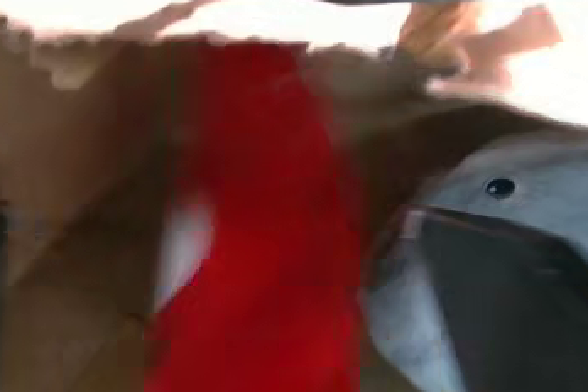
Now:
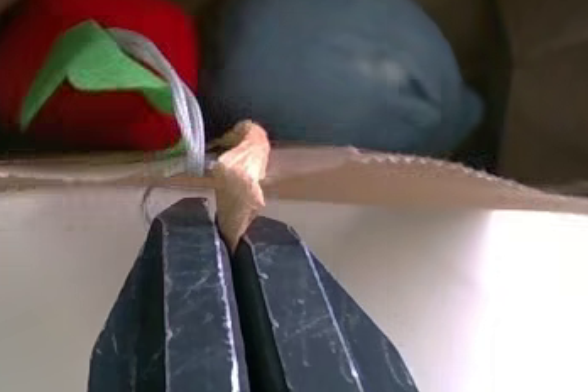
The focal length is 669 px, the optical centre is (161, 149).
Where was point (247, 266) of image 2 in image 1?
on the gripper
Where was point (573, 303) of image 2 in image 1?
out of view
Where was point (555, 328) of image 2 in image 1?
out of view
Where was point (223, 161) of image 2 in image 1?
moved
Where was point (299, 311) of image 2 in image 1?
on the gripper
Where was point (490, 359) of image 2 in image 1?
out of view
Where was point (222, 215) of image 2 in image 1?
on the gripper
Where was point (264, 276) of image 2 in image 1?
on the gripper
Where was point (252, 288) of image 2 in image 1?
on the gripper
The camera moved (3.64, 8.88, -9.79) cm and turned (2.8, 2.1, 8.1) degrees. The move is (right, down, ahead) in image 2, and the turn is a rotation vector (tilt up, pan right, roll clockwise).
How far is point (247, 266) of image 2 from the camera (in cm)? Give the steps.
In image 1: it moves with the camera, so can't triangulate
Depth ≈ 7.4 cm
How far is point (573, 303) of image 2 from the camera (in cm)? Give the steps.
In image 1: out of view, so can't triangulate
Depth ≈ 21.1 cm
